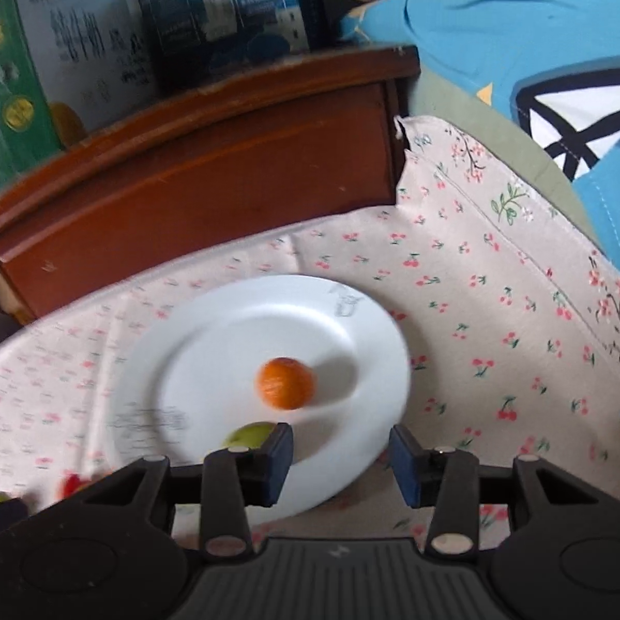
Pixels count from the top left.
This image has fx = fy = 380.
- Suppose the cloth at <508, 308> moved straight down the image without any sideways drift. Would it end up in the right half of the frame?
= yes
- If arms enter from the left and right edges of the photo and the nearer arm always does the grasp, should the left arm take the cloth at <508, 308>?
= no
